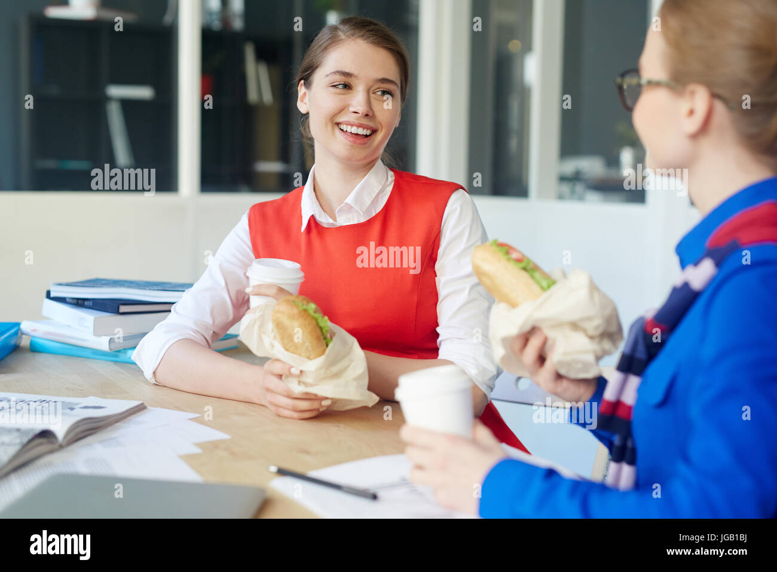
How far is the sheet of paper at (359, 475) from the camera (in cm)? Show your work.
Endpoints: (271, 484), (471, 516)
Real span ≈ 25.8 cm
Span in the image = √((471 - 271)² + (516 - 484)²) = 203 px
Focal length ≈ 730 px
Depth = focal length × real span / span in the image = 730 × 25.8 / 203 = 92.8 cm
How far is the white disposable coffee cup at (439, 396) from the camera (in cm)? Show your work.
Endpoints: (395, 398), (471, 398)
Real span ≈ 8.9 cm
Span in the image = 471 - 395 = 76 px
Depth = focal length × real span / span in the image = 730 × 8.9 / 76 = 85.5 cm
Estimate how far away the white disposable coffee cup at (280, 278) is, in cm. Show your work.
Endpoints: (246, 274), (303, 274)
Real span ≈ 10.4 cm
Span in the image = 303 - 246 = 57 px
Depth = focal length × real span / span in the image = 730 × 10.4 / 57 = 133.2 cm
